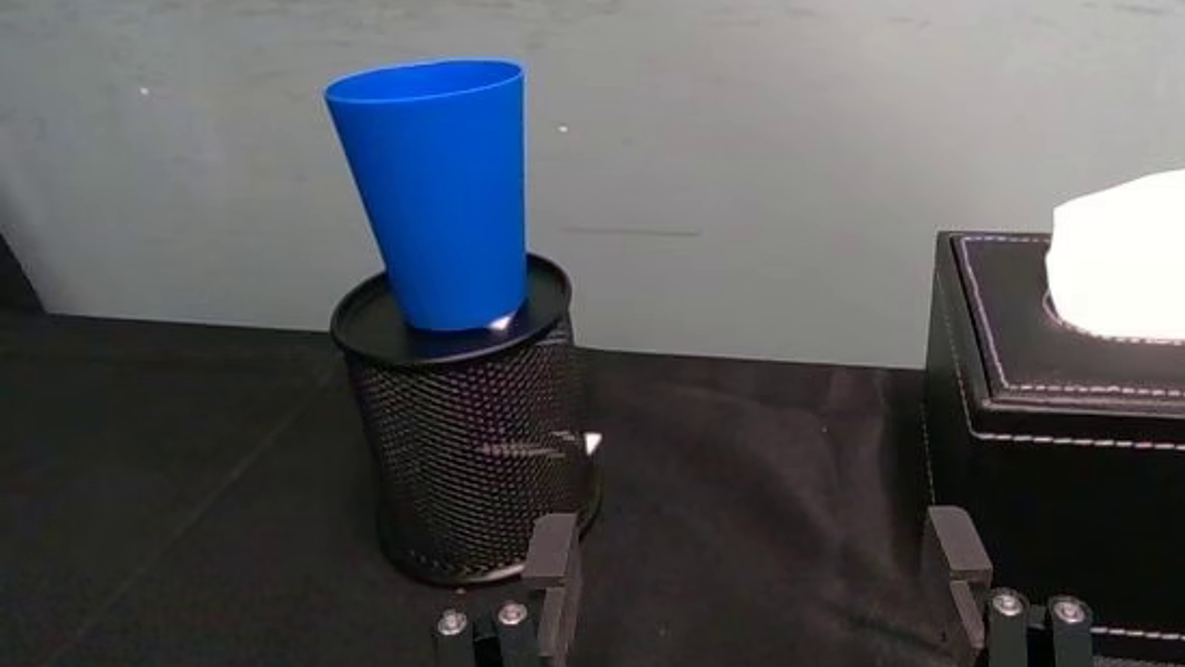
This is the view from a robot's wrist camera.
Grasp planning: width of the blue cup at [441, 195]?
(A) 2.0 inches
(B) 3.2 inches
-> (A)
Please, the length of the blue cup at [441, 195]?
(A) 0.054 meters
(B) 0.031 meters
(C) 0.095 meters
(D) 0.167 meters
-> (C)
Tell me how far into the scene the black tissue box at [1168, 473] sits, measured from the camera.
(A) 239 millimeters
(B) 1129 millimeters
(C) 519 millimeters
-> (A)
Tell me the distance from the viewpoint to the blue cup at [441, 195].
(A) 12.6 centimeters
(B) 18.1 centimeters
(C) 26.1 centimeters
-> (C)
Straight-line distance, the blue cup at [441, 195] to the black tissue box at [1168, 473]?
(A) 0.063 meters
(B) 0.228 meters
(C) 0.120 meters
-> (B)
